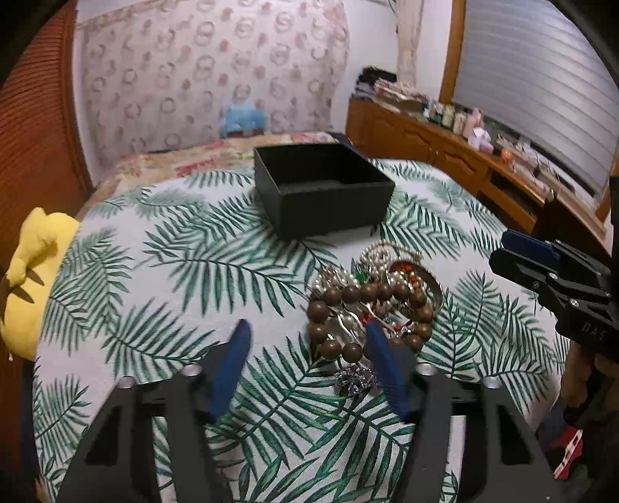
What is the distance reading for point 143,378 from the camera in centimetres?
12.8

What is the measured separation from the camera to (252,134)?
1684 millimetres

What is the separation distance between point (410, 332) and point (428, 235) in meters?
0.169

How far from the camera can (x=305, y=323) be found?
0.588 ft

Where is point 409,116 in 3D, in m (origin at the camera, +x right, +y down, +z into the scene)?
(0.716, -1.058, 1.363)

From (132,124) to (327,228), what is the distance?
2.149 metres

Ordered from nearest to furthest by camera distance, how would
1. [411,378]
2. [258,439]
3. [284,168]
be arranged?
1. [411,378]
2. [258,439]
3. [284,168]

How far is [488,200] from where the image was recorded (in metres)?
1.035

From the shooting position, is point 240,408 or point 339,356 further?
point 339,356

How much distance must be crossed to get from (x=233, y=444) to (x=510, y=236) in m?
0.266

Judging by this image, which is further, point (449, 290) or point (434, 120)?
point (434, 120)

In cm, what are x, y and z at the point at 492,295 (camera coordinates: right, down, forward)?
(20.9, 3.7, 21.2)

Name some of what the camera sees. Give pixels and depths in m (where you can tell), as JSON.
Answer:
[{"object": "empty black box", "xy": [321, 189], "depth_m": 0.206}, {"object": "stiff wooden bead bracelet", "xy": [317, 312]}, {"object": "bed", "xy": [185, 271], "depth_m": 0.201}]

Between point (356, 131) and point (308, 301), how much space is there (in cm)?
220.9

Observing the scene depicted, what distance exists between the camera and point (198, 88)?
4.499 ft

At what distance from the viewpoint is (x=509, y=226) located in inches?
37.81

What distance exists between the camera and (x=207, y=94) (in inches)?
57.28

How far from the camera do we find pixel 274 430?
0.121 m
